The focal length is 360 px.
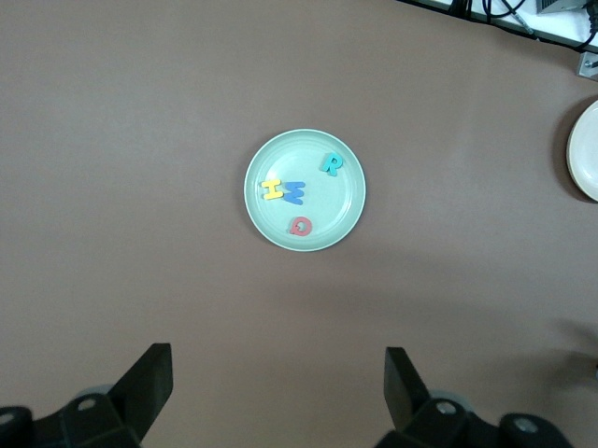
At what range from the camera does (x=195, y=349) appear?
631 mm

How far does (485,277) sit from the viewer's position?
0.667 meters

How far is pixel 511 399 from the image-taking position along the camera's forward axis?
698mm

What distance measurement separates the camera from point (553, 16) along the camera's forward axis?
0.627 m

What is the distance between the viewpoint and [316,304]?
0.643 metres

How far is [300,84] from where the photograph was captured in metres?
0.601

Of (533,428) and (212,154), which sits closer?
(533,428)

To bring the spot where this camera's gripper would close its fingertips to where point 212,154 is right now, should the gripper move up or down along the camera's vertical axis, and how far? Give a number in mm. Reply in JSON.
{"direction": "up", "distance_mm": 184}

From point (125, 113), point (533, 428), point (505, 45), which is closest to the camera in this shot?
point (533, 428)

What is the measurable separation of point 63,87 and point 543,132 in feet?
2.690

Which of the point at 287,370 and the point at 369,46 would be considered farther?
the point at 287,370

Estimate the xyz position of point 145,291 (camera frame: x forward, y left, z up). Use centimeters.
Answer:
(61.3, 26.6, -10.8)

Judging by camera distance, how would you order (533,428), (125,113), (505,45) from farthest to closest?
(505,45)
(125,113)
(533,428)

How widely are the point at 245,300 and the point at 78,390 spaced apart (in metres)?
0.327

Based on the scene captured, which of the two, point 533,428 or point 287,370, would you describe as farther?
point 287,370

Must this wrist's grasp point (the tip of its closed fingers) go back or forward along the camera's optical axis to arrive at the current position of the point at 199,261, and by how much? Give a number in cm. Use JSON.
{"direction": "forward", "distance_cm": 45.2}

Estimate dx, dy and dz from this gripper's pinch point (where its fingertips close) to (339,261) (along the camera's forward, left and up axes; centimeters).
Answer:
(47.4, -7.7, 0.3)

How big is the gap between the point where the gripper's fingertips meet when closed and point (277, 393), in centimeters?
54.5

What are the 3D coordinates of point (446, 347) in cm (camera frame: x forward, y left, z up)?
(67.4, -27.0, -22.4)

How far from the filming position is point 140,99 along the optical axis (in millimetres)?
581

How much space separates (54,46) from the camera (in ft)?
1.842

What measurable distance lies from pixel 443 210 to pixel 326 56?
334 millimetres

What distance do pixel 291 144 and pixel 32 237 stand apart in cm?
45.2

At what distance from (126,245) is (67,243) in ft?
0.310

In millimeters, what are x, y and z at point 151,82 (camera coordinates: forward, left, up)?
(580, 242, 235)

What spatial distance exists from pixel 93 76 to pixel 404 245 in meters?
0.587

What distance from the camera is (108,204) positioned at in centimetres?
59.3
